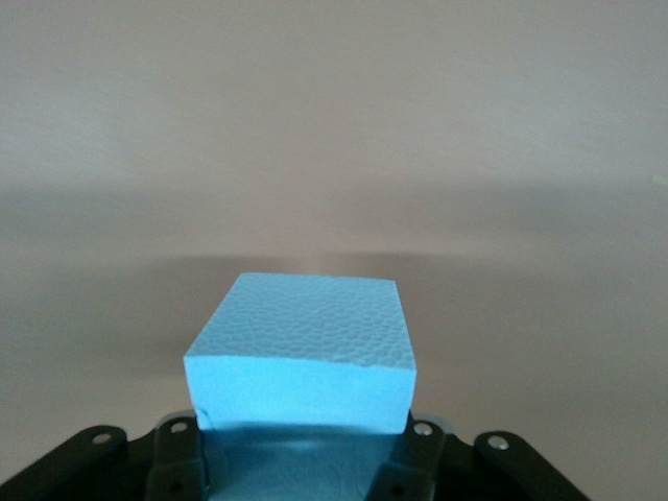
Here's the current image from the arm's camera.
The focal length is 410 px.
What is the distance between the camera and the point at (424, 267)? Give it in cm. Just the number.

24.4

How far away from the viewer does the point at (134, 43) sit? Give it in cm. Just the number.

21.4

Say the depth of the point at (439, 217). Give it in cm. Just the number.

23.9

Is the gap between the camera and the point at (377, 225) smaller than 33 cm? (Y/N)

Y

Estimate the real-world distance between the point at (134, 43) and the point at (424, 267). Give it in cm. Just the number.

20.4

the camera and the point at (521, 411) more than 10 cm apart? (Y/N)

Y

